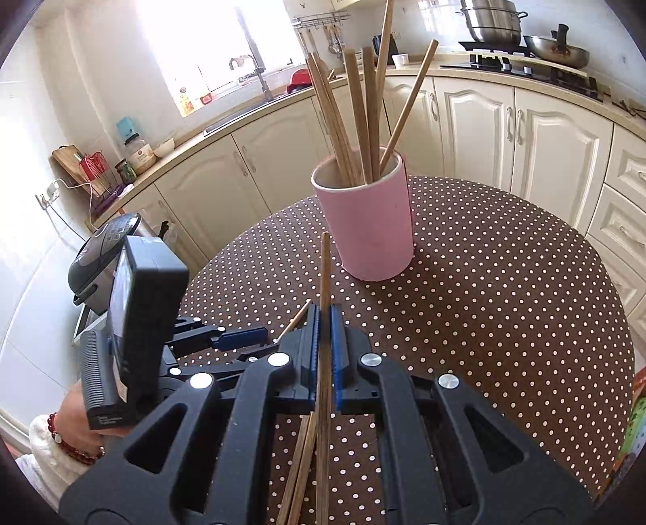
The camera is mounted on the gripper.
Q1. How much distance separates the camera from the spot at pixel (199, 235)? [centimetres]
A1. approximately 115.0 centimetres

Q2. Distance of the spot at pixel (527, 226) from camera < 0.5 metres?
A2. yes

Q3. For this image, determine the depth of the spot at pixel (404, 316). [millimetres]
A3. approximately 209 millimetres

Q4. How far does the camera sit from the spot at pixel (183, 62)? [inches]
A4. approximately 41.9 inches

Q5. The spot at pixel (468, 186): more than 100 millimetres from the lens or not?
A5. yes

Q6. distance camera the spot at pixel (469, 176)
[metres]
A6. approximately 1.008 metres

